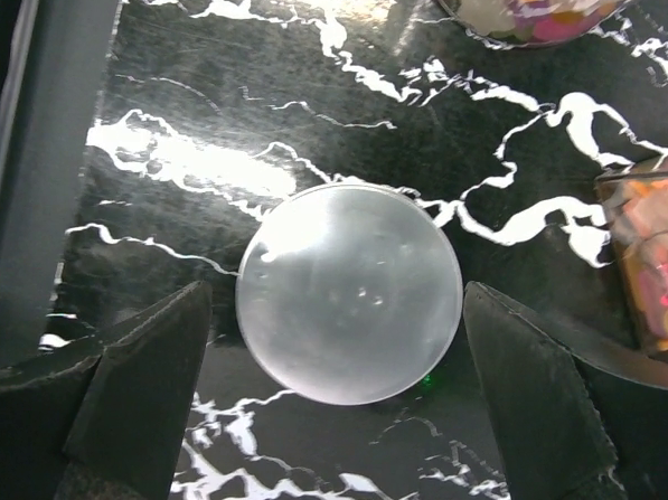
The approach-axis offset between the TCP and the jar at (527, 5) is 6.2 centimetres.
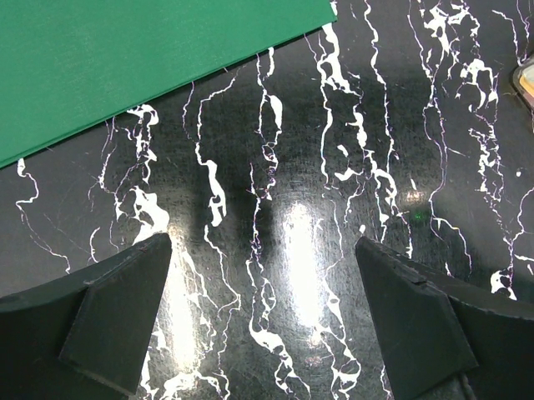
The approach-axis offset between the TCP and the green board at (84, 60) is 15.3 centimetres.
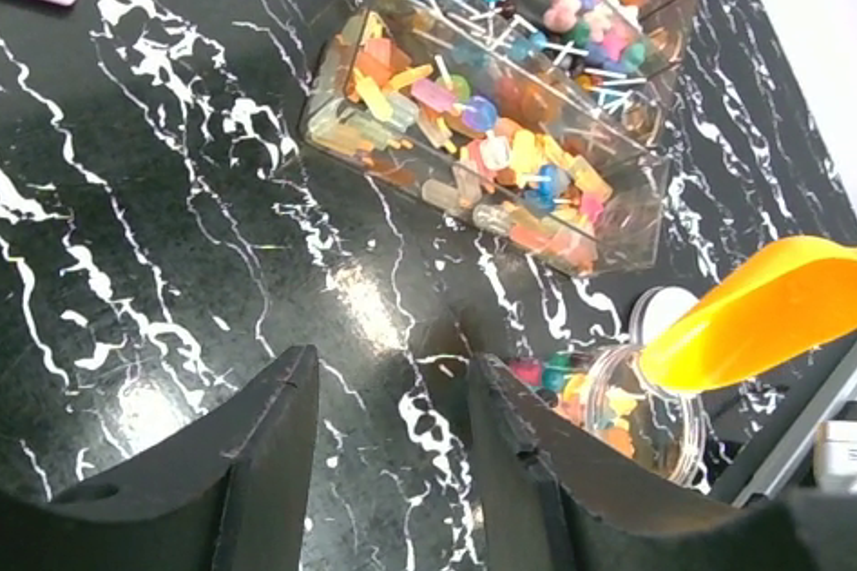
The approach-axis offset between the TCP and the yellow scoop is 14.2 centimetres.
